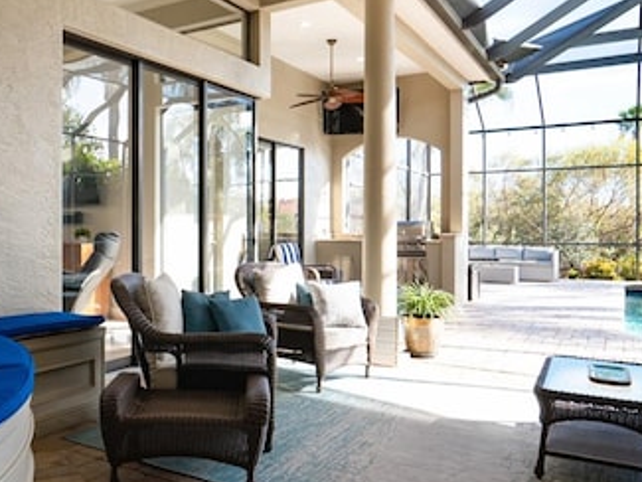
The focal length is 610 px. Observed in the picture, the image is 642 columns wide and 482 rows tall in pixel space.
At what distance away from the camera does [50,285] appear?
12.8 feet

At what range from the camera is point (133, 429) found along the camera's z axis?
105 inches

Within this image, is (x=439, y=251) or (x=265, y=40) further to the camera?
(x=439, y=251)

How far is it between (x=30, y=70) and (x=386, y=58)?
132 inches

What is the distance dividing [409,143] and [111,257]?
933cm

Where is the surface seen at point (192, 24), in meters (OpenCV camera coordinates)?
(-1.23, -2.05, 5.68)

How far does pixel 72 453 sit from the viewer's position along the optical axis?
10.1 ft

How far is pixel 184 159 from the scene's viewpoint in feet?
19.0

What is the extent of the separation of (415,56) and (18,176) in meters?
6.25

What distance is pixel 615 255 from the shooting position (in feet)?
47.1

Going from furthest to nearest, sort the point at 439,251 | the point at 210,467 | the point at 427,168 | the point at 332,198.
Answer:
the point at 427,168
the point at 332,198
the point at 439,251
the point at 210,467

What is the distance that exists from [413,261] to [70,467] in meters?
8.50

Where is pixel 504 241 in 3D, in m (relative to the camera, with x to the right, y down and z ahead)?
(4.23, 0.02, 15.44)

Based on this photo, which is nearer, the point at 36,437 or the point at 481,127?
the point at 36,437

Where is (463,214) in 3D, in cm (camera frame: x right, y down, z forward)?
(228, -44, 1068)

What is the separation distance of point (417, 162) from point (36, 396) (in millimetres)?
11540

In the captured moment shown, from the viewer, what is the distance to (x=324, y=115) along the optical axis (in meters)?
11.8

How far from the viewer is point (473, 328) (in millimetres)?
7675

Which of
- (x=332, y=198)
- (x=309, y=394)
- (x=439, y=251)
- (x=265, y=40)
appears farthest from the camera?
(x=332, y=198)

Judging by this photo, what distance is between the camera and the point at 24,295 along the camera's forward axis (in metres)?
3.69

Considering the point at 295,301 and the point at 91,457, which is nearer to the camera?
the point at 91,457

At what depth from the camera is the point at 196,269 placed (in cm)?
598

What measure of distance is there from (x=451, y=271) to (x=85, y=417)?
7354mm
